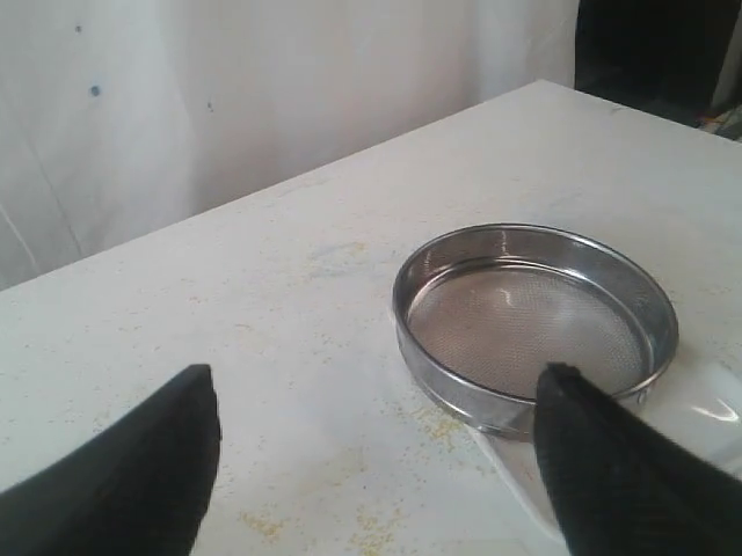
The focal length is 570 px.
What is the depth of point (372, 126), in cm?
82.5
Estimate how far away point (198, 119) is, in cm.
69.9
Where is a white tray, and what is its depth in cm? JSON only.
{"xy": [693, 405], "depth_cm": 40.8}
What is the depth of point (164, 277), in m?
0.60
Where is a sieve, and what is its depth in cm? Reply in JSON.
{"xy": [495, 301], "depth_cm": 51.0}
